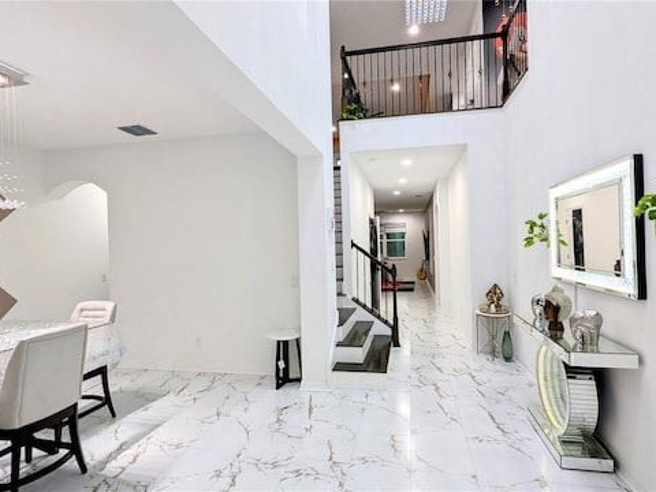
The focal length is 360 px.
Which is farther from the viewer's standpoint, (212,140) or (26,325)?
(212,140)

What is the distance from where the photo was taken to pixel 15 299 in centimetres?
473

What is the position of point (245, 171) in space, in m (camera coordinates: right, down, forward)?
(-1.00, -0.91, 4.39)

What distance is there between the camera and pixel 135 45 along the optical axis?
2.40m

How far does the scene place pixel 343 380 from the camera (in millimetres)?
3791

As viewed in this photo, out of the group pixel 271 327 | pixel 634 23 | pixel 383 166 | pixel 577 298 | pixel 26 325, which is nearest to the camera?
pixel 634 23

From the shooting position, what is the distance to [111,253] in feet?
15.8

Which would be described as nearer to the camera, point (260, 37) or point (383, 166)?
point (260, 37)

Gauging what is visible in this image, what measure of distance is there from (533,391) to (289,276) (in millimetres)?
2872

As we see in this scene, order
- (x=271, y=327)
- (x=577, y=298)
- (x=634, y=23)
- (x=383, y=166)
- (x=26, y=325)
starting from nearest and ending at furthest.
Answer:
1. (x=634, y=23)
2. (x=577, y=298)
3. (x=26, y=325)
4. (x=271, y=327)
5. (x=383, y=166)

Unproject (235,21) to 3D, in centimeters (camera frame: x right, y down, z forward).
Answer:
(-45, -111, 179)

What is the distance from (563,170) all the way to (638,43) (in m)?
1.12

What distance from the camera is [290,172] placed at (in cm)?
428

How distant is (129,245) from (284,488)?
3.75 m

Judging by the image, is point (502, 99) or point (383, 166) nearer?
point (502, 99)

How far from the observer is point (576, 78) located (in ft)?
8.53

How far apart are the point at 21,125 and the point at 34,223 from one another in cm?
155

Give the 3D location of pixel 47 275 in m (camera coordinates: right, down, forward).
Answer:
(-3.85, 0.41, 5.09)

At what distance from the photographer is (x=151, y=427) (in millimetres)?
3136

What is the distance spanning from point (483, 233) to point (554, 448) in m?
2.77

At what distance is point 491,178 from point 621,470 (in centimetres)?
334

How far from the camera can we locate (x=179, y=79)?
115 inches

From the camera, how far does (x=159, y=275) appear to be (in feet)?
15.3
